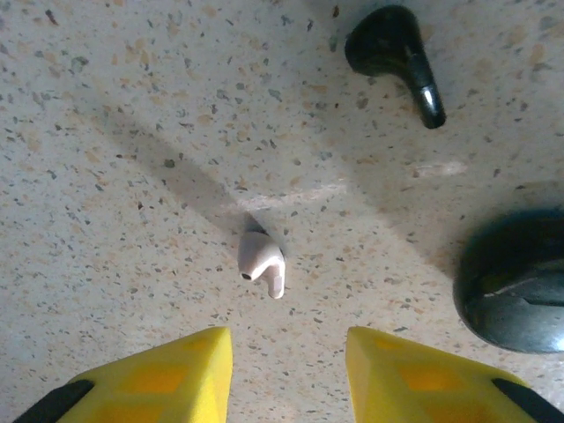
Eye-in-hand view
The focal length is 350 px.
If the black earbud at column 397, row 55 were nudged slightly leftward in the image, would it get farther sideways from the pale whitish-pink earbud at column 263, row 262?
no
Would the pale whitish-pink earbud at column 263, row 262 have to move leftward in the image to sit directly above or below the black earbud at column 397, row 55?
no
